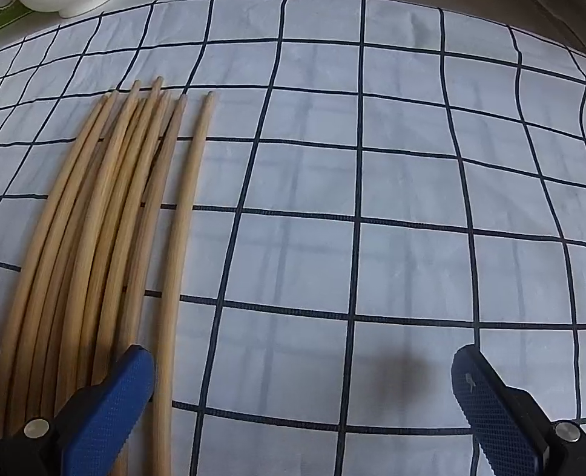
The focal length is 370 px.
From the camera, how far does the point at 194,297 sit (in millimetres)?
132

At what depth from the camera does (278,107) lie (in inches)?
6.99

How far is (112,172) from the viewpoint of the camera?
159 mm

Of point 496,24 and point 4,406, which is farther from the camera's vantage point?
point 496,24

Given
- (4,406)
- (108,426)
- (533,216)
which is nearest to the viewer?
(108,426)

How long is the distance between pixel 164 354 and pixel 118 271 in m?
0.038

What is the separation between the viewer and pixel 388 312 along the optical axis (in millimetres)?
127

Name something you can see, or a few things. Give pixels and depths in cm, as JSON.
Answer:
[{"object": "dark grid", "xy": [391, 218], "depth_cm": 14.5}]

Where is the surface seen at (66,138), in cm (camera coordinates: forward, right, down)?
(17.8, -12.8, -5.7)

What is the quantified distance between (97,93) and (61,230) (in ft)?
0.334

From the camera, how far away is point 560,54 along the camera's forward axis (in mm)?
170

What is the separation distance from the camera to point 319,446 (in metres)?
0.106

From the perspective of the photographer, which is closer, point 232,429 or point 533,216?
point 232,429

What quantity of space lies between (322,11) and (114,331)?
199mm

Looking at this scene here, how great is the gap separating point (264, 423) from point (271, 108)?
5.57 inches

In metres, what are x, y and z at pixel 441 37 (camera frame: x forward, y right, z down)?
(0.179, 0.084, -0.117)

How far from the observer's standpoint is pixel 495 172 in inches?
6.10

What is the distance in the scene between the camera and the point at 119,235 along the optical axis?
0.140 metres
